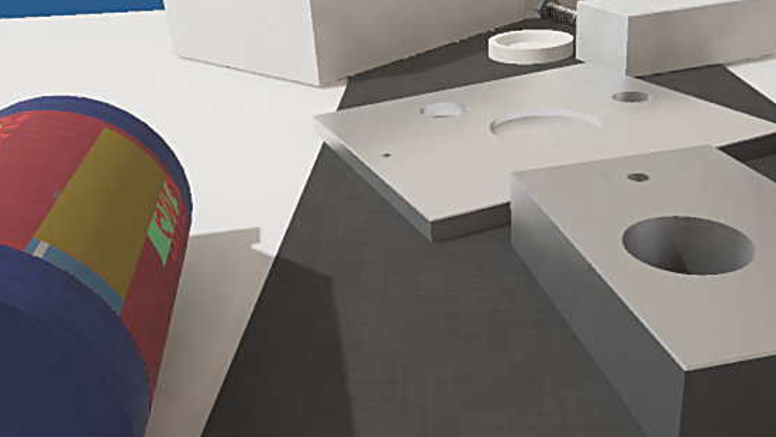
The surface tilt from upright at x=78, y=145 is 61°.
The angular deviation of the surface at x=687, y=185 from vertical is 90°.
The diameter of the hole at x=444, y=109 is 0.02 m.
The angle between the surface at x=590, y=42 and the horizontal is 90°.
